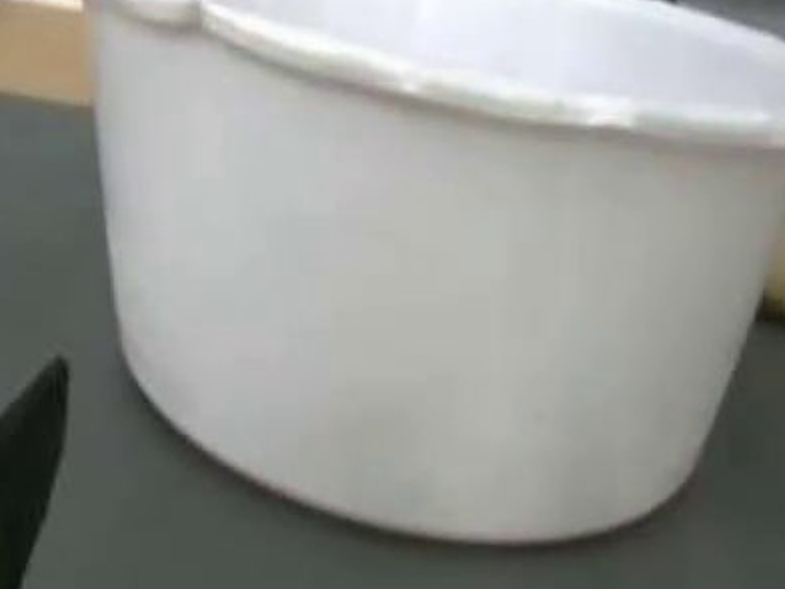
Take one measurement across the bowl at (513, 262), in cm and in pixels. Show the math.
True span ≈ 16.9 cm
Endpoints: (101, 174), (753, 314)
Span in pixels = sqrt((753 - 101)^2 + (314 - 174)^2) = 667 px
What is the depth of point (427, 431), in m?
0.227
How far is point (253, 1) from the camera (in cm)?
36.7
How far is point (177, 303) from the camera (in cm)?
24.3
